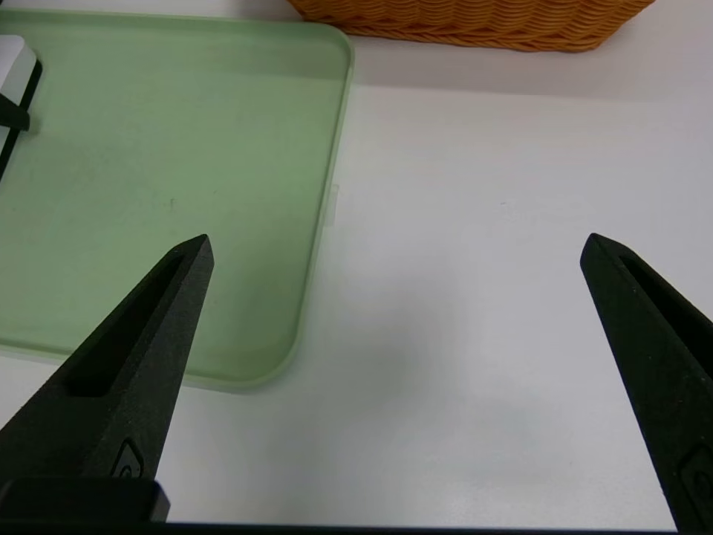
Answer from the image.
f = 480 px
Q: depth of the surface at (71, 432)
A: 6 cm
Q: Range to the tabletop at (505, 222)?
A: 31 cm
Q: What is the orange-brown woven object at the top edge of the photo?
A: It looks like a wicker basket, only partly in view.
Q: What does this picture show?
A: It shows a robot gripper's two dark fingers over a white surface, with a green tray and part of a woven basket in view.
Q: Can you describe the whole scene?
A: Two black gripper fingers reach in from the lower left and the right over a white surface. A light green tray with rounded corners lies on the left, with a white and black object partly visible at its far left. Part of a woven orange-brown basket shows at the top.
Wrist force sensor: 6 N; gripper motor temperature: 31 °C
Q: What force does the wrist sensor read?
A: 6 N
Q: Depth to the surface at (498, 185), please.
A: 32 cm
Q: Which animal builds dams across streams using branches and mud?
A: The beaver builds dams out of branches and mud.
